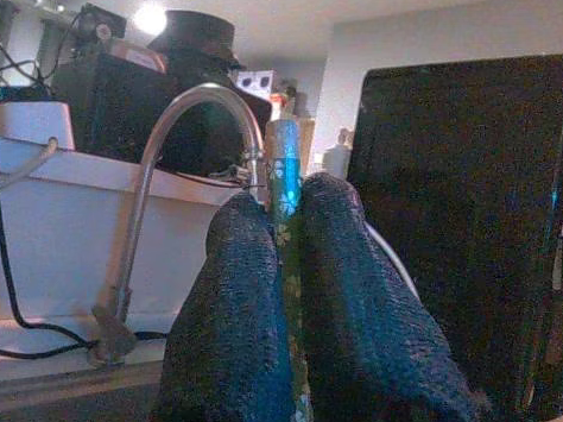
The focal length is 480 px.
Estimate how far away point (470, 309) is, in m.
0.512
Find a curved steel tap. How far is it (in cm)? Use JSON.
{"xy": [146, 172], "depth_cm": 51.9}
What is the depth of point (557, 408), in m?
0.511
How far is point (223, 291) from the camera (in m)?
0.067
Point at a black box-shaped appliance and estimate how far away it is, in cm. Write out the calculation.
Pixel: (482, 241)
Opposite edges: (483, 60), (483, 419)
Apparent size = 419 - 60 = 359 px
Physical size ≈ 38.8 cm
Depth = focal length * physical size / apparent size = 480 * 38.8 / 359 = 51.9 cm
